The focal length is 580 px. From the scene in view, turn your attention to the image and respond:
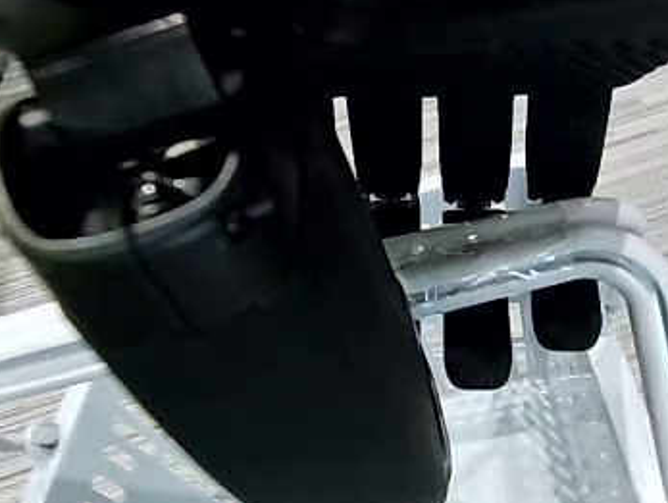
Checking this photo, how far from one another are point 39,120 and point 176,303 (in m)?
0.023

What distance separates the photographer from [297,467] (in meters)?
0.074

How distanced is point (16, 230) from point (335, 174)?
0.098 feet

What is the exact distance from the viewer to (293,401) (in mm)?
67

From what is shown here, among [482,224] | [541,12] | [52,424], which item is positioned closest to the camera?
[541,12]

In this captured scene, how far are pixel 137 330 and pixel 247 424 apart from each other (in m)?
0.017

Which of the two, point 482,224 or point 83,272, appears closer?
point 83,272

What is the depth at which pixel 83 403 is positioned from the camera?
286 millimetres

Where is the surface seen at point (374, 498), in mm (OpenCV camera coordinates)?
(6, 34, 80)

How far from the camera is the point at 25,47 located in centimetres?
6.1

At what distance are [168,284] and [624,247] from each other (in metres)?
0.073

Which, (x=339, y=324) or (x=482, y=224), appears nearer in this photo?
(x=339, y=324)

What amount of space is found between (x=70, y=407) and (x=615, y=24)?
0.290m

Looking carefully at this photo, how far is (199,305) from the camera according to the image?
0.058 m

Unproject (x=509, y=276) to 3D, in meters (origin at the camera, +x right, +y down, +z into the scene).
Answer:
(0.029, 0.004, 0.093)

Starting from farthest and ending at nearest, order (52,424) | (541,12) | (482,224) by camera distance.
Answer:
1. (52,424)
2. (482,224)
3. (541,12)

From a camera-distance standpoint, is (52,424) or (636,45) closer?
(636,45)

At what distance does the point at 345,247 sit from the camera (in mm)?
63

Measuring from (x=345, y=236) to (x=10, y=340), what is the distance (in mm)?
106

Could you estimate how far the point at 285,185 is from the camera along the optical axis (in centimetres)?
5.8

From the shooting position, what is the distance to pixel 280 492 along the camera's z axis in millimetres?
77

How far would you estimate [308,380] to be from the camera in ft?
0.214

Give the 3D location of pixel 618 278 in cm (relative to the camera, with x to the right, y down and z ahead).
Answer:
(4.9, 0.5, 9.3)
